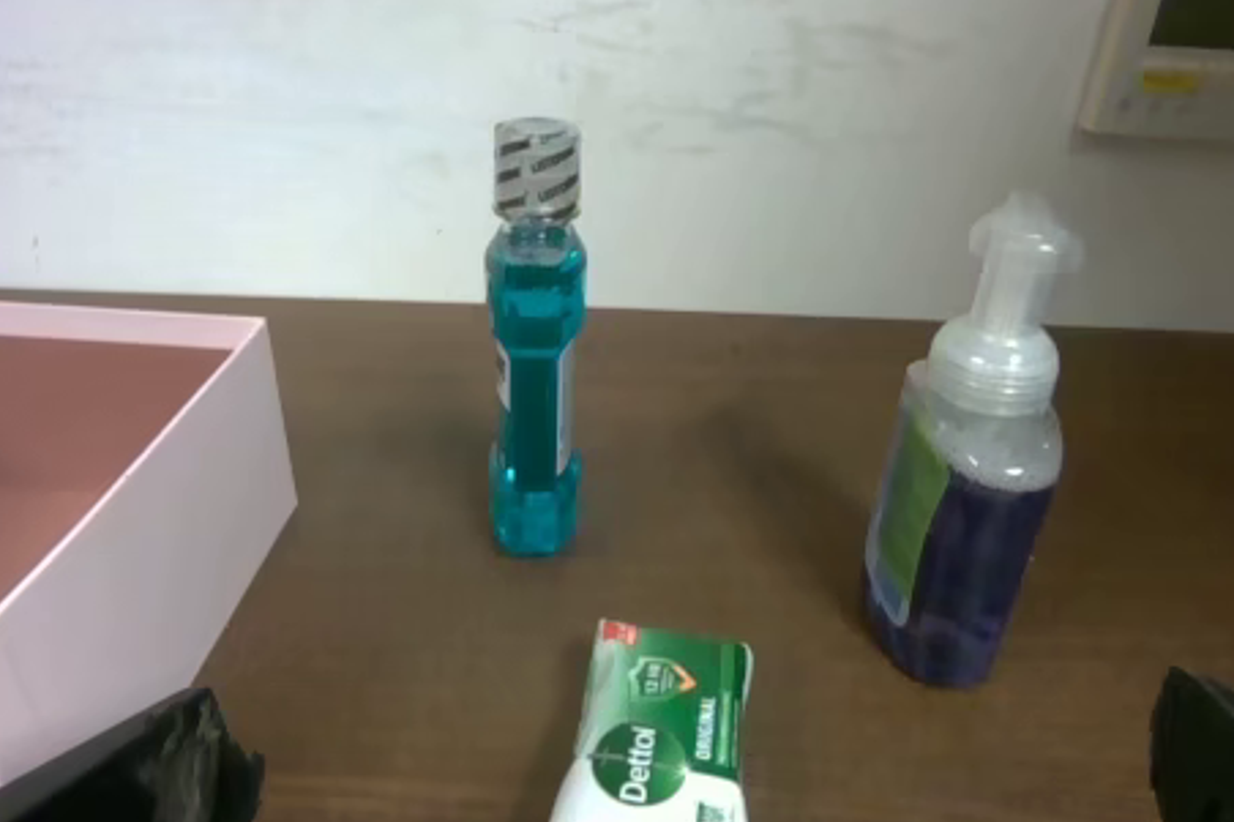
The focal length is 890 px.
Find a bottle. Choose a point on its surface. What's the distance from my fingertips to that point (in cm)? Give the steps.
Where the fingertips would meet: pixel (653, 737), depth ≈ 9.5 cm
Bottle: pixel (976, 460), depth ≈ 29.4 cm
Forward = object depth - fingertip depth = 29.4 - 9.5 = 19.9 cm
Right of the fingertips ≈ 10.7 cm
Down from the fingertips ≈ -1.9 cm
Distance = √(forward² + right² + down²) = √(19.9² + 10.7² + (-1.9)²) = 22.7 cm
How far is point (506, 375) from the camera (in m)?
0.34
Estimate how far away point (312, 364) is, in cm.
52.8
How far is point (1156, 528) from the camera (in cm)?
43.9
